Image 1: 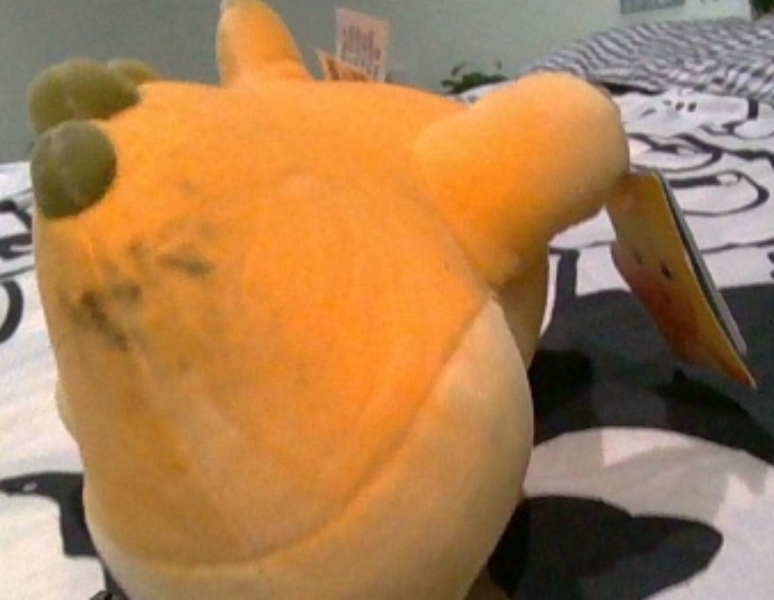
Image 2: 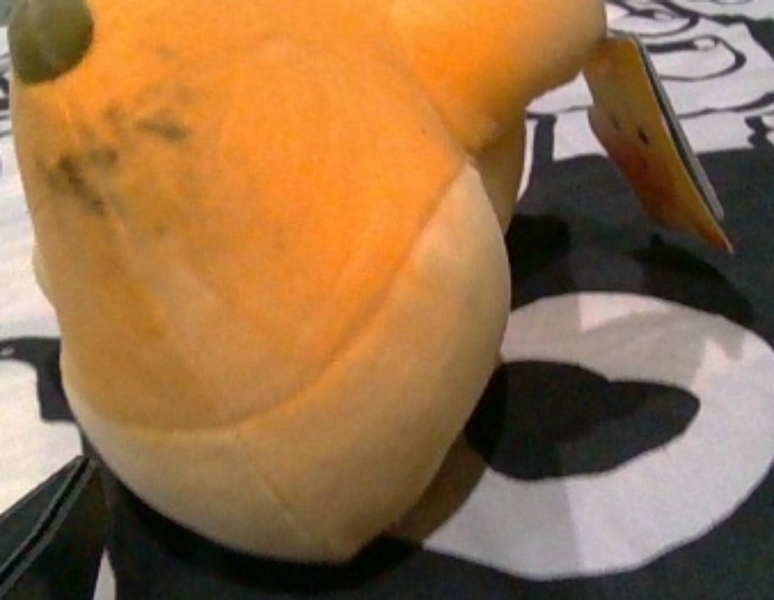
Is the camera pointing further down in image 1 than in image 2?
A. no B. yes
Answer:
A
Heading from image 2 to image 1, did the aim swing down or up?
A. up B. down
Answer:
A
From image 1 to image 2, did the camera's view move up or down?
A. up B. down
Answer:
B
